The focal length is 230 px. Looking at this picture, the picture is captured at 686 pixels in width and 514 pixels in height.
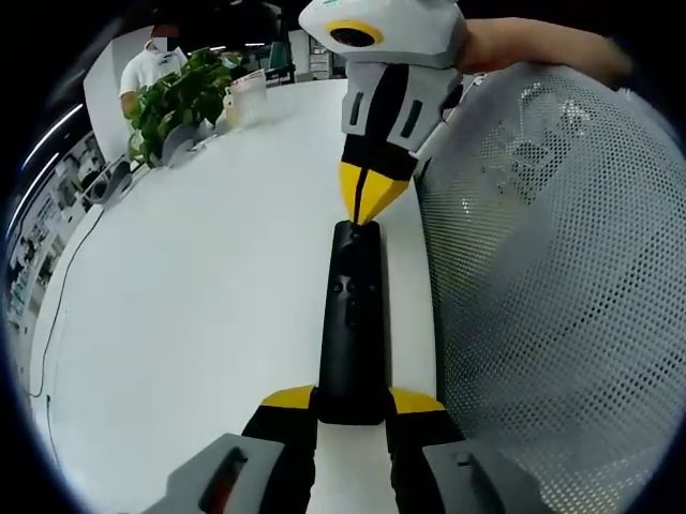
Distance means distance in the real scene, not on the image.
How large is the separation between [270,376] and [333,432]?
5.3 centimetres

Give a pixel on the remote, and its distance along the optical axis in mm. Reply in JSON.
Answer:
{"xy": [351, 321], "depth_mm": 134}

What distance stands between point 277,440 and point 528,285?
0.138 metres

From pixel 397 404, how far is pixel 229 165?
38.6 centimetres

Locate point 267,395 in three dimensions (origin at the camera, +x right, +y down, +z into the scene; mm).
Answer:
(-56, 74, 122)

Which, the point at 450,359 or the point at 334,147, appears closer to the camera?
the point at 450,359

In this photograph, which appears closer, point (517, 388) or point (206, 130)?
point (517, 388)

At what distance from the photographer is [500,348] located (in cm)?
10.7

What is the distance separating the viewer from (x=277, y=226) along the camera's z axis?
0.668 ft

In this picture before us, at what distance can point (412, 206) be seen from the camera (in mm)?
219

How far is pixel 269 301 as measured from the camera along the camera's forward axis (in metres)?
0.159

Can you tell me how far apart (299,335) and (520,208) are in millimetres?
165

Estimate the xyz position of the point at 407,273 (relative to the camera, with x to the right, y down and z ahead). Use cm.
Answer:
(4.0, -0.3, 17.2)

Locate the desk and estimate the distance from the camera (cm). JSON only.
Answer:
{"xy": [193, 300], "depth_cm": 15.9}

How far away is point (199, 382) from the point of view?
0.398ft

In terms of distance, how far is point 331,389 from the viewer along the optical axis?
11.4 cm

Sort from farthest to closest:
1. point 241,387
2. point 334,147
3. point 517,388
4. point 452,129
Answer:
point 334,147 → point 452,129 → point 241,387 → point 517,388

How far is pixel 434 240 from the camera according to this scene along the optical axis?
19.4 cm

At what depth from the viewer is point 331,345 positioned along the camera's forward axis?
12.9 cm
